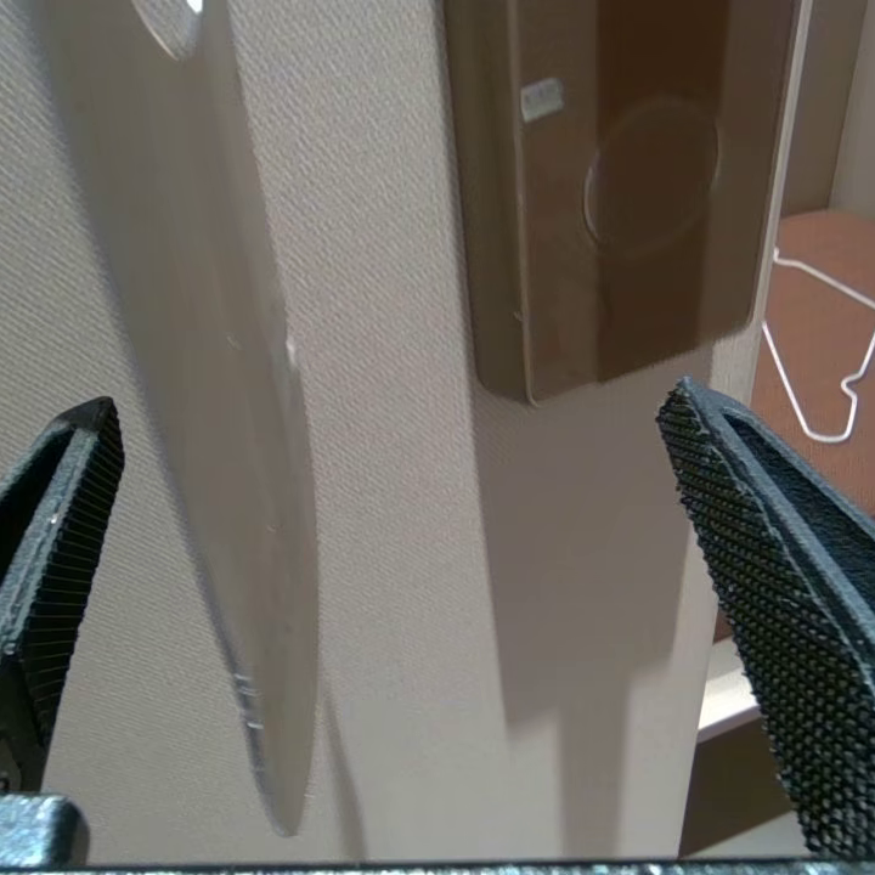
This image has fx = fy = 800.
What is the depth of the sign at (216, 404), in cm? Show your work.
Real span ≈ 3.8 cm
Edge pixels: (151, 419), (300, 385)
Span in pixels = √((300 − 151)² + (419 − 385)²) = 153 px
Distance from the camera = focal length × real span ÷ span in pixels = 800 × 3.8 ÷ 153 = 19.9 cm
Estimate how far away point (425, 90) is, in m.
0.169
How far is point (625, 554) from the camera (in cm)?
28.4
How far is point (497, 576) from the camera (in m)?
0.270
